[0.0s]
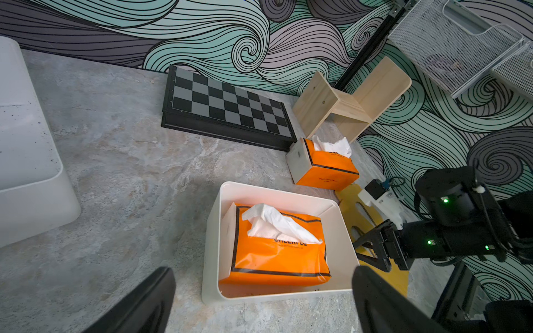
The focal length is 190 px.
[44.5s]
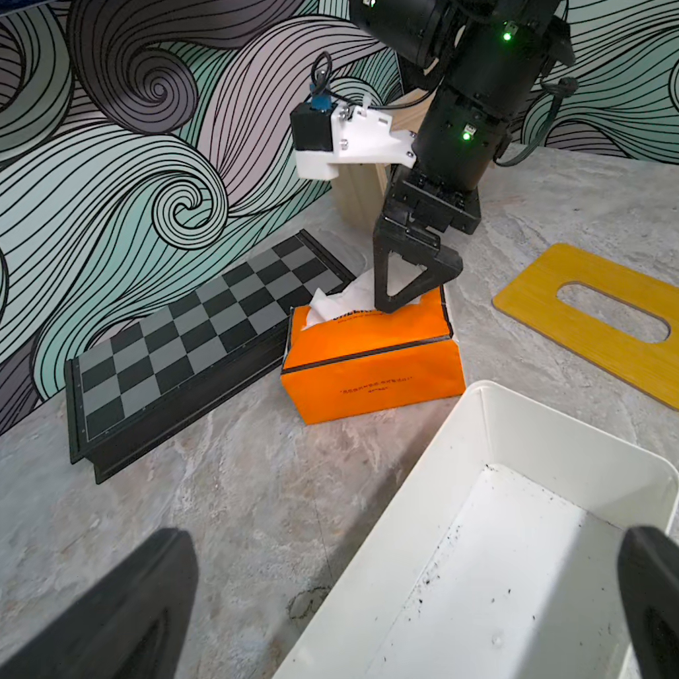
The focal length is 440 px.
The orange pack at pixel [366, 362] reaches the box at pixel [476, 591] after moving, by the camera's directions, 81 millimeters right, 132 millimeters down and 83 millimeters back.
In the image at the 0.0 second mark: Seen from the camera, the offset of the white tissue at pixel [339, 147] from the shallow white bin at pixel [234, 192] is 225 millimeters right, 81 millimeters up and 178 millimeters forward.
